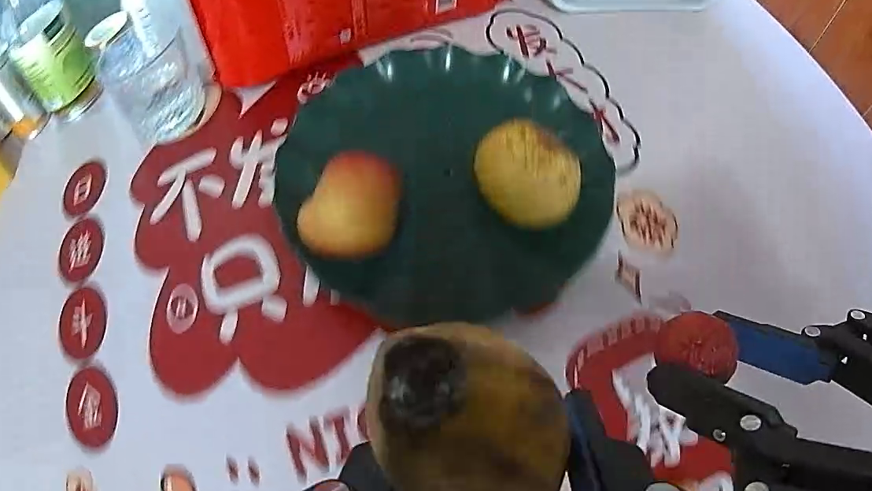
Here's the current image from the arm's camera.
Query: To grasp the yellow fruit, what opening width is needed?
[a] 14 cm
[b] 4 cm
[c] 7 cm
Result: c
Query: Which is farther out, the table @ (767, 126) or the yellow fruit?
[a] the table
[b] the yellow fruit
Result: a
Query: So how far is the yellow fruit @ (527, 173) from the reddish apple @ (350, 205)?
[a] 21 cm
[b] 11 cm
Result: b
Query: Quick check: the reddish apple wider than 3 cm?
[a] No
[b] Yes
Result: b
